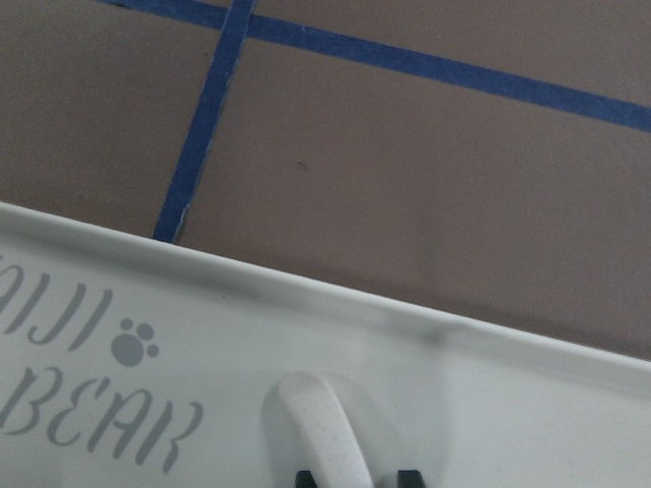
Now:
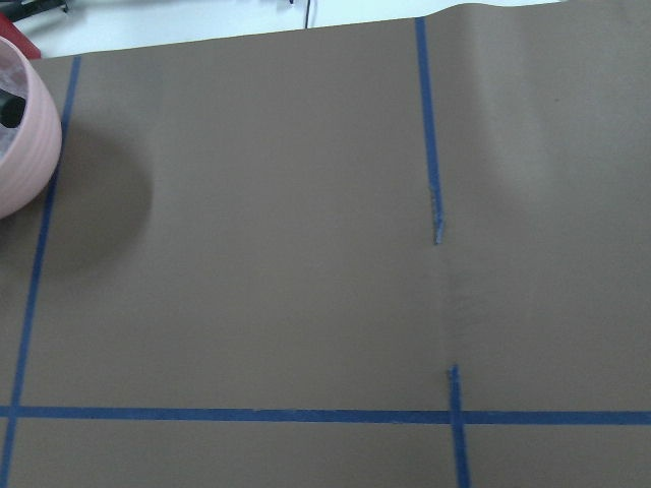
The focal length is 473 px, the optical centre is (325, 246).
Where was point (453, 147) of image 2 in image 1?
out of view
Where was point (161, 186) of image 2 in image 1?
out of view
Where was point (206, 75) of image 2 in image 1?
out of view
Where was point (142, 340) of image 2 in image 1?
out of view
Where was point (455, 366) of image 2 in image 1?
out of view
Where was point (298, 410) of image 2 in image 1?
out of view
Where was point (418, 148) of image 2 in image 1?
out of view
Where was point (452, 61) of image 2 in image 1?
out of view
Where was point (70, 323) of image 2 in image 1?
out of view
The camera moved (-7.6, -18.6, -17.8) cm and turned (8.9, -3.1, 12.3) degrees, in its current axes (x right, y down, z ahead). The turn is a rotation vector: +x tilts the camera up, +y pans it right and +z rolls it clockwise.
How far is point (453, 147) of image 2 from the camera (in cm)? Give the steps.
Match in image 1: out of view, so can't triangulate
Depth by eye ≈ 44.5 cm
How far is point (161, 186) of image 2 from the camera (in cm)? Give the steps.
Match in image 1: out of view, so can't triangulate
Depth by eye ≈ 46.8 cm
